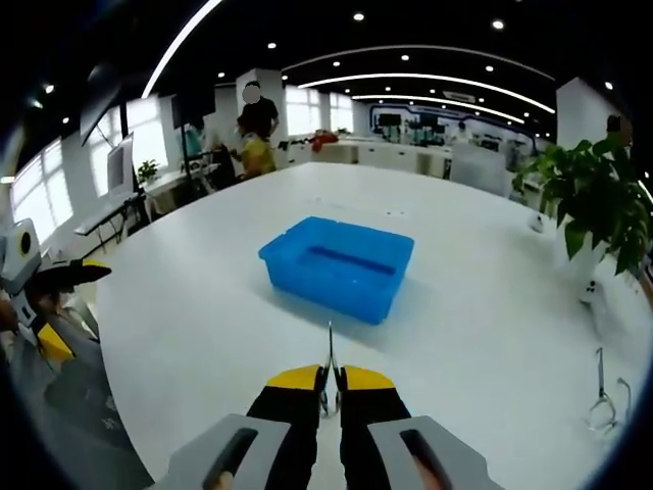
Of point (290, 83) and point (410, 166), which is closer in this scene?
point (410, 166)

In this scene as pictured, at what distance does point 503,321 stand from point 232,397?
12.74 inches

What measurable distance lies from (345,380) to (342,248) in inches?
10.02

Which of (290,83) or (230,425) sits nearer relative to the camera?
(230,425)

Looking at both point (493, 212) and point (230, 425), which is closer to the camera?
point (230, 425)

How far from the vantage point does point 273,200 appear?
0.59m

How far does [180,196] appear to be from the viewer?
7.010 feet

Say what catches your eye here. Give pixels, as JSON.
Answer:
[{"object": "potted plant", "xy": [592, 214]}, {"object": "tweezers", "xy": [329, 343]}]

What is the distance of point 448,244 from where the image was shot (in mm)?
364

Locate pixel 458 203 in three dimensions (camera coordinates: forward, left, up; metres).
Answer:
(0.562, -0.397, 0.175)

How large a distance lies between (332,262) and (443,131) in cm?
559.4

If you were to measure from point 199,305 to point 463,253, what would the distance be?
0.43 metres

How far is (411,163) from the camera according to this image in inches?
89.54

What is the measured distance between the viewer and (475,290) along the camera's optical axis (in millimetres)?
258

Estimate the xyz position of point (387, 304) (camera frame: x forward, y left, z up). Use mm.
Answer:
(206, -57, -44)

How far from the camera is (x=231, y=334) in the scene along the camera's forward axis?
21.6 centimetres

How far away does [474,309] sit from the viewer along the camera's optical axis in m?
0.23

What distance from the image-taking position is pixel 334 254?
1.098 ft
